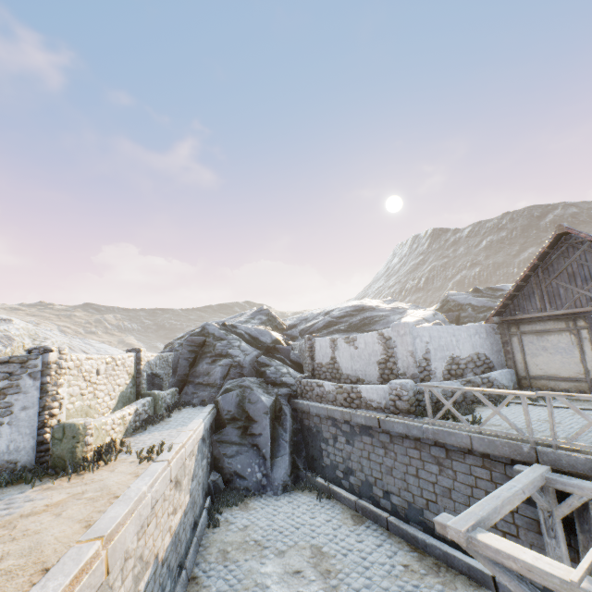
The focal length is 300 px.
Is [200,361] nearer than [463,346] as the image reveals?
No

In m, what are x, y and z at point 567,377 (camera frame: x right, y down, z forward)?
(9.85, 2.97, 10.73)

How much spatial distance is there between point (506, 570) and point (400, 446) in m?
5.82

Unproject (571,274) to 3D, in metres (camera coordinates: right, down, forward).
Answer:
(9.79, -0.77, 10.53)

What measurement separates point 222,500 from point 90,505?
7472 mm

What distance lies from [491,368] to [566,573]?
10212 millimetres

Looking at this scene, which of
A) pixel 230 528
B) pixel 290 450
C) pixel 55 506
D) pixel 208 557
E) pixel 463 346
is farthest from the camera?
pixel 290 450

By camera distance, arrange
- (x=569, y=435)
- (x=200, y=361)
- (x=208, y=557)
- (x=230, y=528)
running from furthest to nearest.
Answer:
(x=200, y=361)
(x=230, y=528)
(x=208, y=557)
(x=569, y=435)

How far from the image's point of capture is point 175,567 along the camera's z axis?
24.1 feet

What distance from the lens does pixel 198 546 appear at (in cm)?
923

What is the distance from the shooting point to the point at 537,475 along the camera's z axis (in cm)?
566

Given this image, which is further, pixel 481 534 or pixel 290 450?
pixel 290 450

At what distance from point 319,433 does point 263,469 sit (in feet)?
9.54

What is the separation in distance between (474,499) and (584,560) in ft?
15.2

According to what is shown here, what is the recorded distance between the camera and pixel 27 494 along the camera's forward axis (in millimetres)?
6320

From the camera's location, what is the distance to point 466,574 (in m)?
7.25

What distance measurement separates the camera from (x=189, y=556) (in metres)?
8.44

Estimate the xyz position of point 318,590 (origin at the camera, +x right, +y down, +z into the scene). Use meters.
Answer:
(0.56, 7.22, 7.26)

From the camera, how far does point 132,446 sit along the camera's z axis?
9.26 metres

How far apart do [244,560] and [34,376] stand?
7760mm

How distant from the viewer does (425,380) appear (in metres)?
11.0

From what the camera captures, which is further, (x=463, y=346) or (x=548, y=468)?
(x=463, y=346)

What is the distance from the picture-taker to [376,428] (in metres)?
10.6
